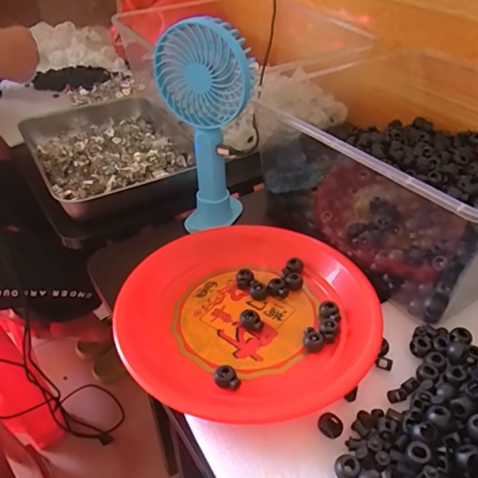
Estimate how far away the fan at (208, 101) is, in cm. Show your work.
Endpoints: (188, 18), (231, 224)
Actual size ≈ 23.0 cm
Apparent size = √((231 − 188)² + (224 − 18)²) = 210 px
Focal length ≈ 440 px
Distance = focal length × actual size ÷ apparent size = 440 × 23.0 ÷ 210 = 48.2 cm
